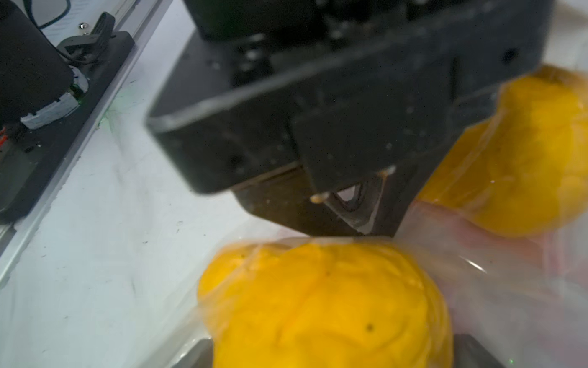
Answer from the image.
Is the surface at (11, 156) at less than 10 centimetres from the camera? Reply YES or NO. NO
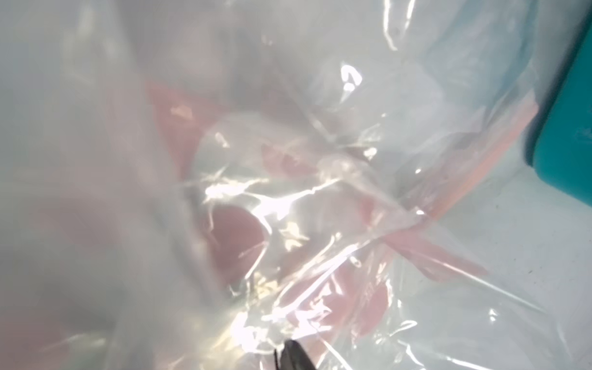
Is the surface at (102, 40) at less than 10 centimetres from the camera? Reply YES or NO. YES
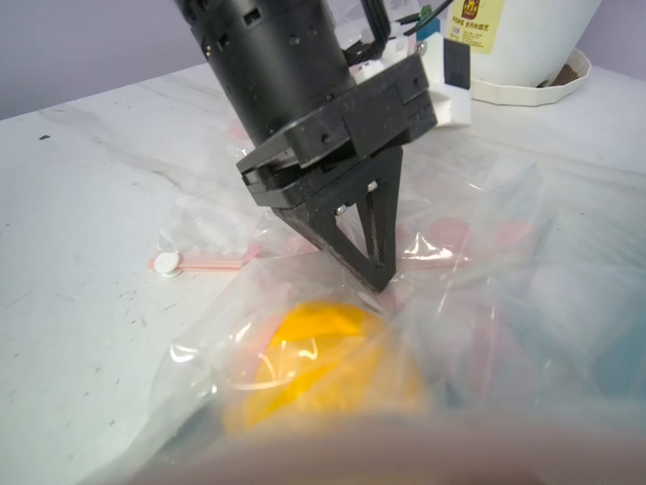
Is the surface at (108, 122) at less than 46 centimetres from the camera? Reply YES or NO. YES
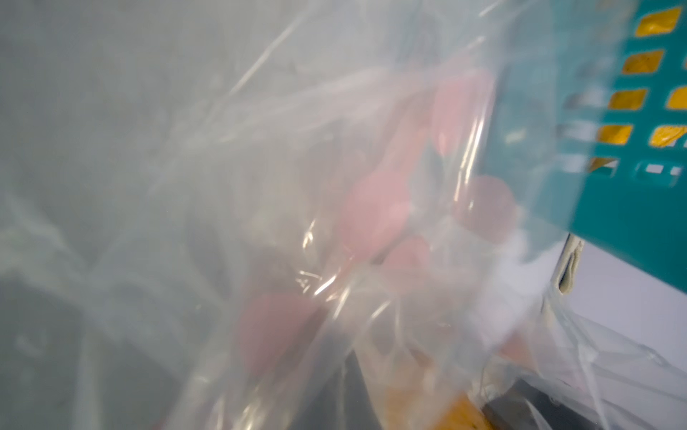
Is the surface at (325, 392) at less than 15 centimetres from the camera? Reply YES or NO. YES
